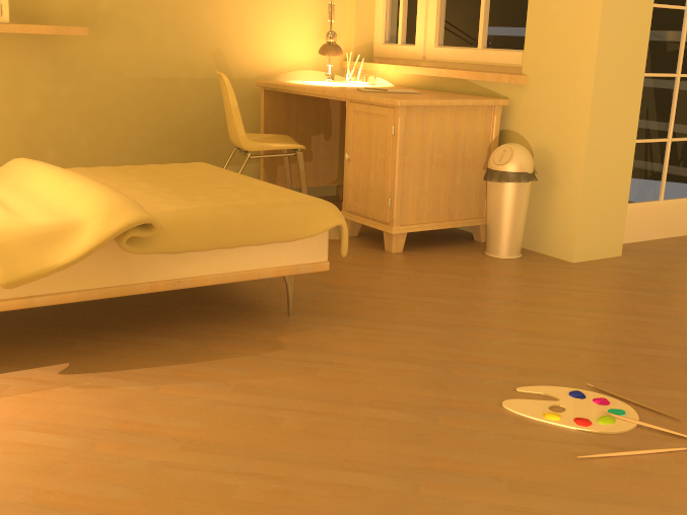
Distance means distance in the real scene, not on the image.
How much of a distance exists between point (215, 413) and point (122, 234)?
2.10 ft

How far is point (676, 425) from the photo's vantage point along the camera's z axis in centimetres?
243

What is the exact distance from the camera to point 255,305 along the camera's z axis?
133 inches

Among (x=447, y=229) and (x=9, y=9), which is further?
(x=447, y=229)

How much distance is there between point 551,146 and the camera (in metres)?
4.30

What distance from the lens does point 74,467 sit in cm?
208

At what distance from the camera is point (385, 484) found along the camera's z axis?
2045mm

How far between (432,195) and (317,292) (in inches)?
41.7

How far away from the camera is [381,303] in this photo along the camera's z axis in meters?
3.47

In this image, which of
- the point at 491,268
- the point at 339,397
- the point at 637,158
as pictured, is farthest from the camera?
the point at 637,158

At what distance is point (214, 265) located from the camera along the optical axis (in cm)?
300

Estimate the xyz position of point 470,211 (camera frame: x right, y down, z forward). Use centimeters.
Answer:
(64, -23, 455)

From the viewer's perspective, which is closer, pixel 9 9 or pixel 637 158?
pixel 9 9

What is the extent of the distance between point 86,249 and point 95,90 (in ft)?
8.11

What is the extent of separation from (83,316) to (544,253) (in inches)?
89.4

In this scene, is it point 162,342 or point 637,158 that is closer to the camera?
point 162,342

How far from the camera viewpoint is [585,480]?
2094 millimetres

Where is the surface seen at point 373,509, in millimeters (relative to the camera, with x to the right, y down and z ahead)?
(66, 549, 1930)

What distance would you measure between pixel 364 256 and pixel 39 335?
1.68 m

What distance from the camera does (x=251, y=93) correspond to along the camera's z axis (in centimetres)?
536

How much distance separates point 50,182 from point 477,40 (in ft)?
8.63

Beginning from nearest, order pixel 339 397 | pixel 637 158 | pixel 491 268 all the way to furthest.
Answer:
pixel 339 397
pixel 491 268
pixel 637 158

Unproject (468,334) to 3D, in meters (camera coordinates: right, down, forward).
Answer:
(0.44, 0.27, 3.14)
